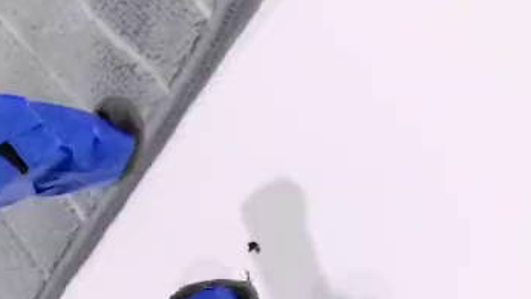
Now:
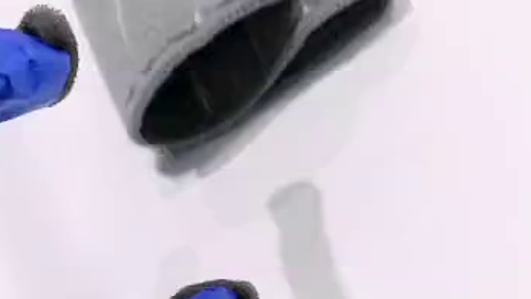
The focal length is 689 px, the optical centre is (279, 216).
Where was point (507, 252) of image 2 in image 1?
out of view
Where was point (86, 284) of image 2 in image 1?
out of view
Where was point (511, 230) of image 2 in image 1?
out of view
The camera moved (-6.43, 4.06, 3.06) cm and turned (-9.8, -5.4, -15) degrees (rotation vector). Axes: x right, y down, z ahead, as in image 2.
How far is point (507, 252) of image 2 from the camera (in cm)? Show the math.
Same point in image 1: out of view, so can't triangulate
Depth by eye ≈ 16.4 cm
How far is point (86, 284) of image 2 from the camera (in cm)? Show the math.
Same point in image 1: out of view, so can't triangulate
Depth by eye ≈ 21.0 cm
